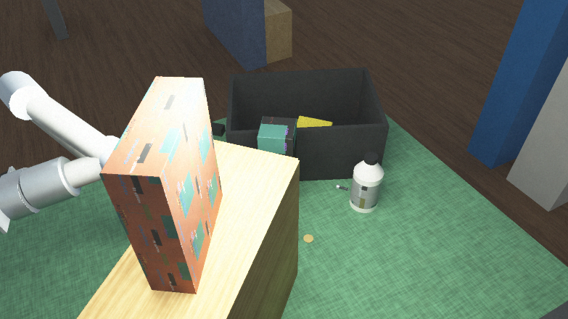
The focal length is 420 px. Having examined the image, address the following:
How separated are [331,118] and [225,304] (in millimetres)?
861

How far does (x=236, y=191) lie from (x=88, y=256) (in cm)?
51.0

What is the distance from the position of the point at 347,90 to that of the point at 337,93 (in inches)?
1.08

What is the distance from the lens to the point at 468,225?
979 mm

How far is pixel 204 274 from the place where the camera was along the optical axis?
0.518 m

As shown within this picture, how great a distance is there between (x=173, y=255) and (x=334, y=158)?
2.142ft

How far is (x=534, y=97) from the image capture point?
1834 millimetres

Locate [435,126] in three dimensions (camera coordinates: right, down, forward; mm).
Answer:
(831, -181, 2334)

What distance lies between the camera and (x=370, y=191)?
0.956 meters

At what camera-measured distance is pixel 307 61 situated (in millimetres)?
2860

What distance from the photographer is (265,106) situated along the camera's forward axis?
4.023 feet

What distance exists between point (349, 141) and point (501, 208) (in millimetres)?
1242

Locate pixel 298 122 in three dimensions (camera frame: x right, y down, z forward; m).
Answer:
(0.041, -0.104, 1.185)

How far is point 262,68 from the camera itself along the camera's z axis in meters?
2.810

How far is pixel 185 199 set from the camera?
0.434 meters

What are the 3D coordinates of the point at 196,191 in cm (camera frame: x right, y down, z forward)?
(-10.0, 3.7, 47.6)

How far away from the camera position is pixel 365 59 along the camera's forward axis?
9.400ft

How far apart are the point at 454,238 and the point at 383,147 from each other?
0.852 feet
